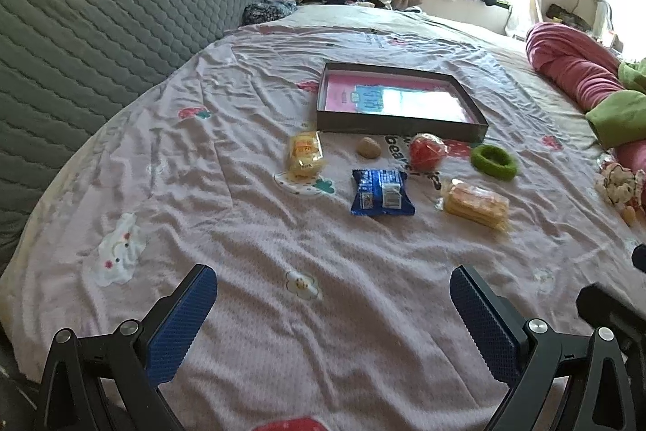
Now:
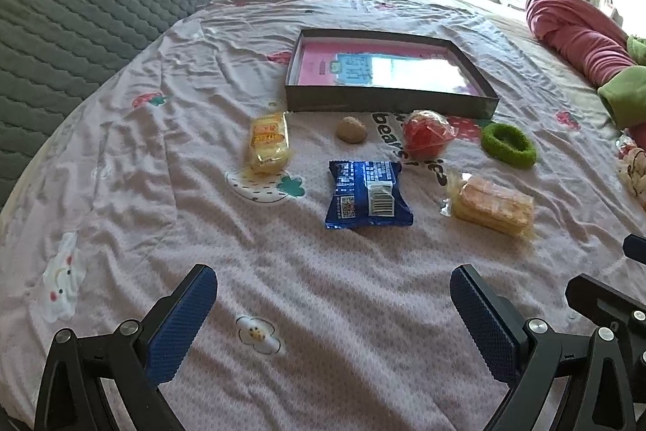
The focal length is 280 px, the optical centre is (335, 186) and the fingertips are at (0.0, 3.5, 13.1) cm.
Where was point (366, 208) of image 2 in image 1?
[381, 202]
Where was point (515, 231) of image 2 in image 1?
[493, 223]
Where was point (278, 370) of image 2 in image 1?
[315, 311]
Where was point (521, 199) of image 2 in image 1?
[498, 199]
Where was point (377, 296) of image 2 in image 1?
[389, 259]
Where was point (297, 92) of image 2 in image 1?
[325, 117]
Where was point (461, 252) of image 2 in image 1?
[450, 235]
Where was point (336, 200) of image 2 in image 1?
[359, 195]
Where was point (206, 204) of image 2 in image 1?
[258, 195]
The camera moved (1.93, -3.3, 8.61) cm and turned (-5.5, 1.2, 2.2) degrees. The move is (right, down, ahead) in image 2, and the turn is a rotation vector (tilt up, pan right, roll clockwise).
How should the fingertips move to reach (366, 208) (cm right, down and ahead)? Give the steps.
Same point in image 1: (381, 202)
Lens distortion: small
Corrected for the turn = (381, 202) rotated by (5.5, -1.2, -2.2) degrees = (375, 173)
Disparity in y = 173 - 208 = -35 px
Pixels from centre = 173 - 186 = -13 px
Depth = (focal length · move down - pixels from centre · move ahead) / disparity = (280 · (-3.3) - (-13) · 8.61) / (-35) = (-924 - (-111.93)) / (-35) = -812.07 / (-35) = 23.2 cm
Right of the camera = (x - centre x) · depth / focal length = (366 - 335) · 23.2 / 280 = 2.6 cm
Down from the camera = (y - centre y) · depth / focal length = (208 - 186) · 23.2 / 280 = 1.8 cm
From the fingertips = (right, down, depth) - fingertips = (2.6, 1.8, 23.2) - (0.0, 3.5, 13.1) = (2.6, -1.7, 10.1) cm
Is that point where the fingertips would close? no
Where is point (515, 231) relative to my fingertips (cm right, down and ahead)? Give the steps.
Same point in image 1: (493, 223)
Lens distortion: too large to triangulate
Estimated depth ≈ 21.3 cm
Right of the camera ≈ 16.3 cm
Down from the camera ≈ 4.1 cm
From the fingertips = (right, down, depth) - fingertips = (16.3, 4.1, 21.3) - (0.0, 3.5, 13.1) = (16.3, 0.6, 8.2) cm
Is that point where the fingertips would close? no
